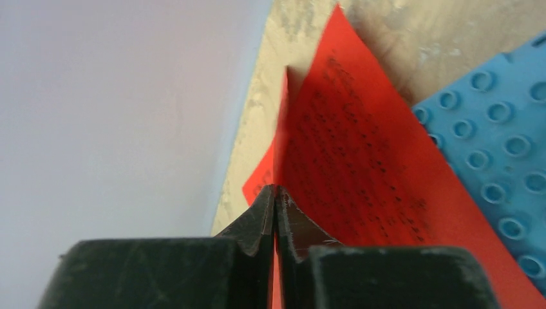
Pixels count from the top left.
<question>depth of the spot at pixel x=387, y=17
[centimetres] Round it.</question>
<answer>18 centimetres, roughly.</answer>
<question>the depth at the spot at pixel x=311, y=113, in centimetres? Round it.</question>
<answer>Its depth is about 26 centimetres.</answer>
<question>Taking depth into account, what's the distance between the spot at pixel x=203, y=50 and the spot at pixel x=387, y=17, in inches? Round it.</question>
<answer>It comes to 9 inches.</answer>
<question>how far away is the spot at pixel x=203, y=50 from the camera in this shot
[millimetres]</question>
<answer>About 347 millimetres from the camera.</answer>
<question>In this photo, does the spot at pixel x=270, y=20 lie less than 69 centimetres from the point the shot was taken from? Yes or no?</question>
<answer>yes</answer>
